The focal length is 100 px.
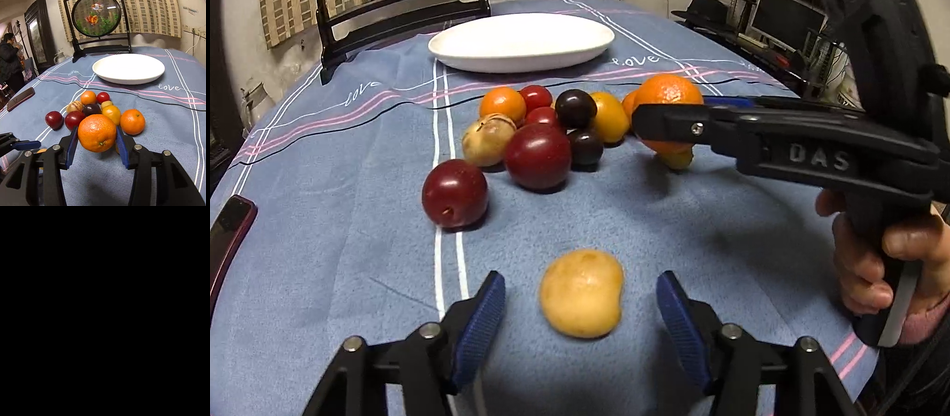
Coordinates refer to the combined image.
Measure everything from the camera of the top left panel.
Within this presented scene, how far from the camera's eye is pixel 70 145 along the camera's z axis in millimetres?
78

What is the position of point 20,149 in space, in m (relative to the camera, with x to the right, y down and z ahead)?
(-0.151, 0.087, 0.123)

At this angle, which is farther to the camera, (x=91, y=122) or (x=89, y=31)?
(x=89, y=31)

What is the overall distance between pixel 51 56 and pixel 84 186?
5.802 feet

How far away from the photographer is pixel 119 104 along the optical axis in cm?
22.7

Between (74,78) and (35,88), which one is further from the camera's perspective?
(35,88)

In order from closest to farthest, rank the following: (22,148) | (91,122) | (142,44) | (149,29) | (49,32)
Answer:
(91,122)
(22,148)
(149,29)
(142,44)
(49,32)

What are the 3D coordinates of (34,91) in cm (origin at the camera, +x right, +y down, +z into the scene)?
(-29.8, -4.8, 36.3)

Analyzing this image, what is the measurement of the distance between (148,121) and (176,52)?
56.5 centimetres

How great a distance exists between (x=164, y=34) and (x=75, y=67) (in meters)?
0.883

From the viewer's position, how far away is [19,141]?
129 millimetres

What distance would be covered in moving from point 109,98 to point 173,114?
0.516ft

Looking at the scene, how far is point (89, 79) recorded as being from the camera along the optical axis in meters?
0.349

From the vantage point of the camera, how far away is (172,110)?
7.06 inches

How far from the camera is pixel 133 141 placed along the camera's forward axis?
8.7 cm

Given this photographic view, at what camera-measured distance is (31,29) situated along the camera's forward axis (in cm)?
110.3

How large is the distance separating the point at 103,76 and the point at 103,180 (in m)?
0.242

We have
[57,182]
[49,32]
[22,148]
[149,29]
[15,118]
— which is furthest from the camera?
[49,32]

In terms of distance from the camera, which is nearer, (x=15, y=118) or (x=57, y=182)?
(x=57, y=182)

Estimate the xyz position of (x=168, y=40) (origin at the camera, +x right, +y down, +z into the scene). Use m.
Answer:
(0.727, -0.675, 0.768)

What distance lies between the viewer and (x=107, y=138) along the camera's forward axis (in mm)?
101

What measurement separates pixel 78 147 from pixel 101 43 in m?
1.296

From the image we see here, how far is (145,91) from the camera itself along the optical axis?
246 mm
